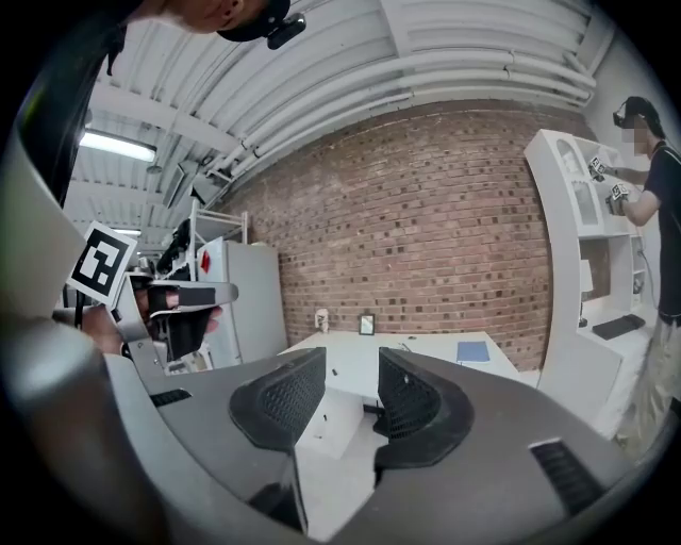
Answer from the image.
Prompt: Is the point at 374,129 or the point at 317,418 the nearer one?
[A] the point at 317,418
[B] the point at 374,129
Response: [A]

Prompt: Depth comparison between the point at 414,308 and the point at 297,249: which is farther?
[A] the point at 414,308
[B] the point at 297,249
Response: [B]

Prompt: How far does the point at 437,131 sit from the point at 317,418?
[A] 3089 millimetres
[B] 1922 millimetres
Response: [B]

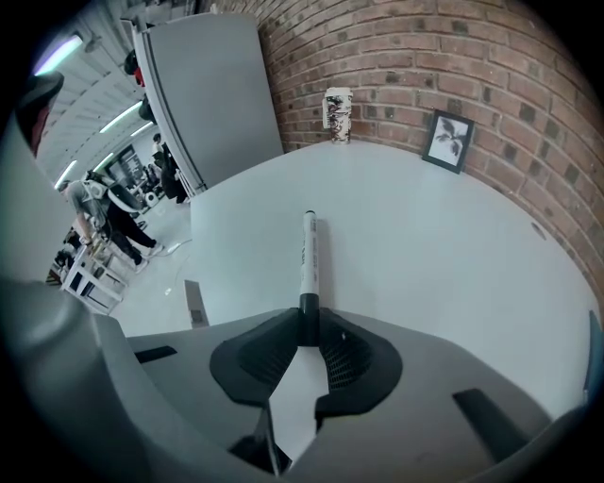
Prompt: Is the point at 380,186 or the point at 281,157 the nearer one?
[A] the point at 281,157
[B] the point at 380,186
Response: [B]

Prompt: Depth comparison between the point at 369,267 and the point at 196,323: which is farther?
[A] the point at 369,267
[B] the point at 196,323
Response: [B]

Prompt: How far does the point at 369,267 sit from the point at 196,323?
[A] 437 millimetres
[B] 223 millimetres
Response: [A]

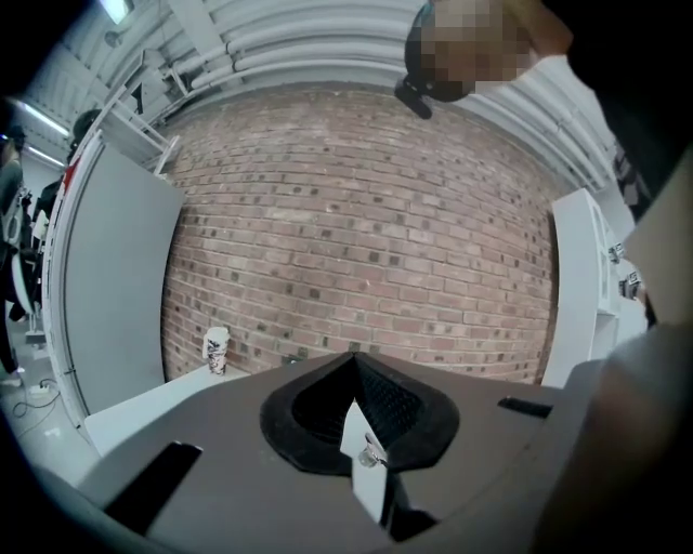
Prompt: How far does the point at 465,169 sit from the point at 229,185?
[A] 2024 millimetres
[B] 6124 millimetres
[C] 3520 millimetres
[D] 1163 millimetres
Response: [D]

